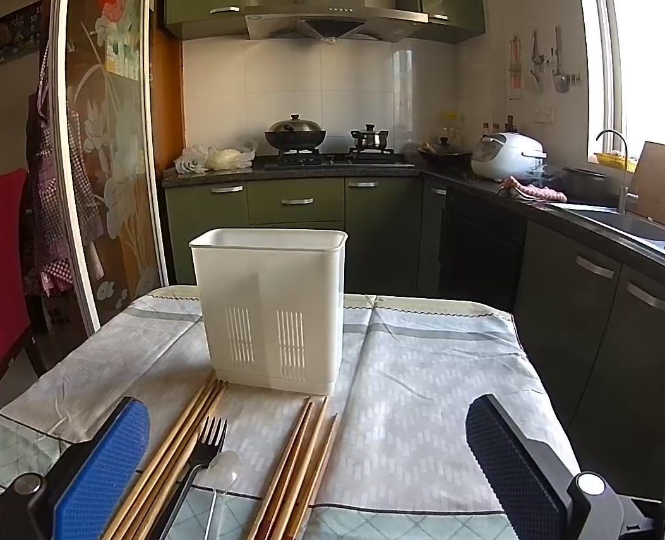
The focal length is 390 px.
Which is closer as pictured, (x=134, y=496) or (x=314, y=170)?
(x=134, y=496)

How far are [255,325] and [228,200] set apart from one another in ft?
5.047

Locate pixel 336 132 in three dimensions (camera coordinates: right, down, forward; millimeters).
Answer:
(36, -838, 2270)

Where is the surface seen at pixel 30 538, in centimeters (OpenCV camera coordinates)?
(-5.5, 4.9, 4.2)

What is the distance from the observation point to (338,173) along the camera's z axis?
1.825 meters

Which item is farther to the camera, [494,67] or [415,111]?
[415,111]

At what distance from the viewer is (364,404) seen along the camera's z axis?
1.198 feet

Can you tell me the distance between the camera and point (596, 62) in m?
1.217

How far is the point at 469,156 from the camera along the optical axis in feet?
6.550

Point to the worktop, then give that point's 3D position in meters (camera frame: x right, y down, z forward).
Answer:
[431, 446], at (0.091, 0.155, 0.314)

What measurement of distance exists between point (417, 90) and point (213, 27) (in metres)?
1.282

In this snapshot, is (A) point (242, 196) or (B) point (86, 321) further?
(A) point (242, 196)

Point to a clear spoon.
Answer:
(211,522)

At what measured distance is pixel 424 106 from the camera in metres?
2.287

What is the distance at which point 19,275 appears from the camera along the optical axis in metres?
1.030

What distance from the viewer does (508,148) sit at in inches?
57.21

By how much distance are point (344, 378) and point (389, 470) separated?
0.138 meters

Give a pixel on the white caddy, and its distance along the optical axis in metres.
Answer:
(269, 307), 0.354 metres

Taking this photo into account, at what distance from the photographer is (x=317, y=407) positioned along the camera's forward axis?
14.42 inches

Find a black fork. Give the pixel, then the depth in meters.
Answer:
[192,473], 0.274 meters

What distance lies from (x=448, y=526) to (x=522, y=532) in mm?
210
